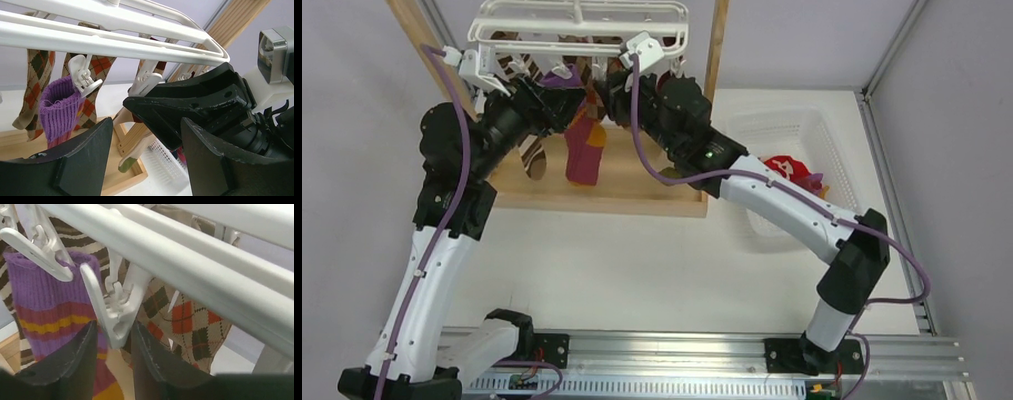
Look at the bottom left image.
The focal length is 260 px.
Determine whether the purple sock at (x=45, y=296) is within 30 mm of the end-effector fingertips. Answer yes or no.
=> no
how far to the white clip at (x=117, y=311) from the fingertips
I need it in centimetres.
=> The white clip at (x=117, y=311) is 2.5 cm away.
